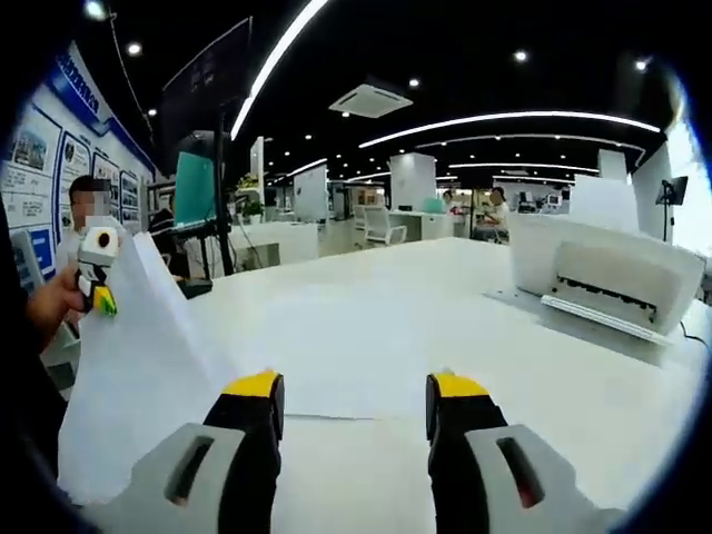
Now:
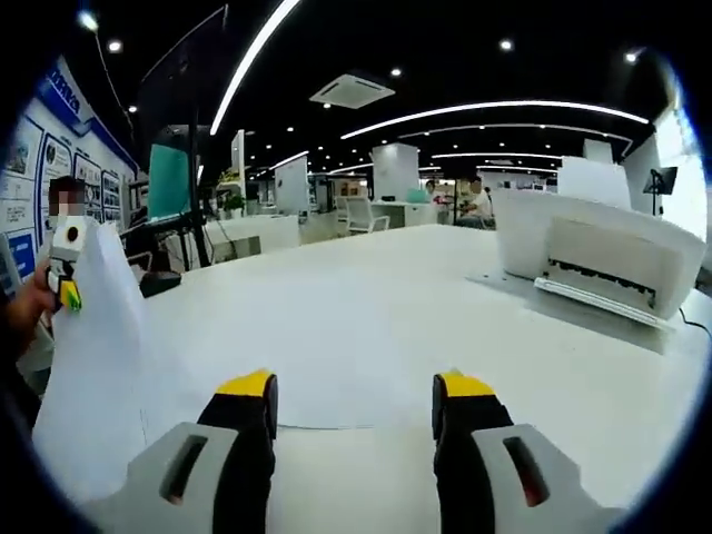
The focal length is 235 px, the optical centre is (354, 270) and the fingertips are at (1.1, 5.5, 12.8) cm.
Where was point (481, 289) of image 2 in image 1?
[493, 305]
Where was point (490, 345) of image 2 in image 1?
[502, 354]
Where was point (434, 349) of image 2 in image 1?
[443, 357]
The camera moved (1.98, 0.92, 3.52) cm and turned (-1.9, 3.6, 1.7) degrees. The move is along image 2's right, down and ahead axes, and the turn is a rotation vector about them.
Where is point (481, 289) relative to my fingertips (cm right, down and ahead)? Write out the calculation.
In image 1: (493, 305)
Lens distortion: too large to triangulate
Estimated depth ~ 30.5 cm
Right of the camera ~ 18.3 cm
Down from the camera ~ 2.8 cm
From the fingertips = (right, down, depth) - fingertips = (18.3, 2.8, 30.5) - (1.1, 5.5, 12.8) = (17.2, -2.7, 17.7) cm
Between the fingers? no
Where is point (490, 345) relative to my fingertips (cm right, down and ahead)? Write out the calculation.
In image 1: (502, 354)
Lens distortion: too large to triangulate
Estimated depth ~ 18.3 cm
Right of the camera ~ 12.5 cm
Down from the camera ~ 7.0 cm
From the fingertips = (right, down, depth) - fingertips = (12.5, 7.0, 18.3) - (1.1, 5.5, 12.8) = (11.4, 1.5, 5.5) cm
Between the fingers? no
